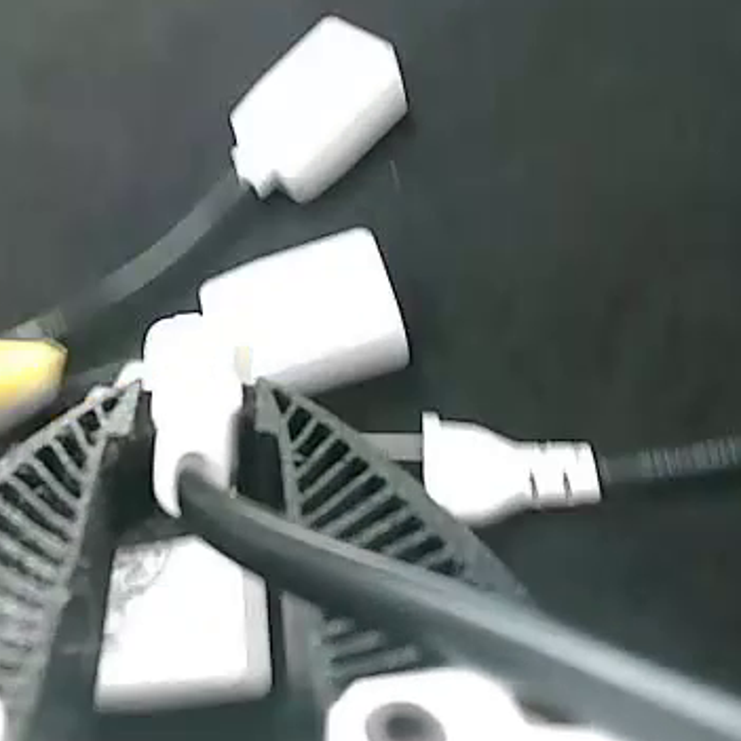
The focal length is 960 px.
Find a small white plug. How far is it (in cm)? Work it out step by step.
Location: (480, 476)
Edge pixels: (422, 462), (598, 498)
Span in pixels = sqrt((598 - 422)^2 + (498 - 462)^2) = 180 px
Real span ≈ 3.9 cm
Distance from the camera = focal length * real span / span in pixels = 960 * 3.9 / 180 = 20.8 cm
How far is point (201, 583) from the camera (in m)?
0.22
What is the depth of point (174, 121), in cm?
30.9
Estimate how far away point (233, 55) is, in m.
0.32
